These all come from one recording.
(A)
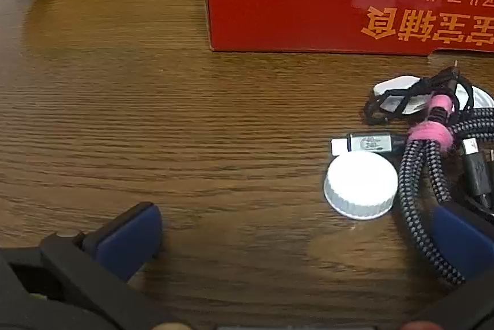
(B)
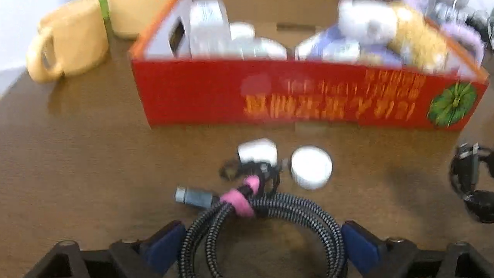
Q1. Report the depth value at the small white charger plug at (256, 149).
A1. 0.216m

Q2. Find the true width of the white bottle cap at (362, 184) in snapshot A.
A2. 0.029m

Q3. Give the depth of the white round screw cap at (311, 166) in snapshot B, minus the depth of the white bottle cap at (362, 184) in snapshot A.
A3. 0.042m

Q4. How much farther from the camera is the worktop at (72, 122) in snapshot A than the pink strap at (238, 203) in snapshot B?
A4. 0.030m

